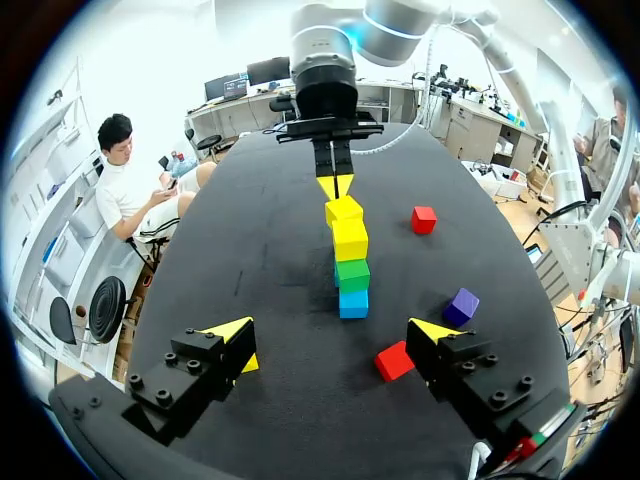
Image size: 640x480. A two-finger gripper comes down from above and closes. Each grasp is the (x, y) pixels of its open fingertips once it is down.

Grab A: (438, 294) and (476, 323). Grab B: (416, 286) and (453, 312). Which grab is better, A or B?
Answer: A

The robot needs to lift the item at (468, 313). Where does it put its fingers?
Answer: [[438, 298], [474, 322]]

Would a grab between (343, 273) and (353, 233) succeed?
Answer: No

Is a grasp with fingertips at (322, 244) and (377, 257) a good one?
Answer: Yes

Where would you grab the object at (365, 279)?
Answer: [[324, 255], [373, 248]]

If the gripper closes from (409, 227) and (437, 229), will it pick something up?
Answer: Yes

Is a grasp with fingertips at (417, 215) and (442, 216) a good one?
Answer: No

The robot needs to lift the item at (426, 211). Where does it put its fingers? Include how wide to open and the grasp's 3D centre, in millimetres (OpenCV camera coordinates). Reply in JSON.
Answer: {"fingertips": [[405, 222], [437, 226]], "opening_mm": 55, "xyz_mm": [147, -32, 312]}

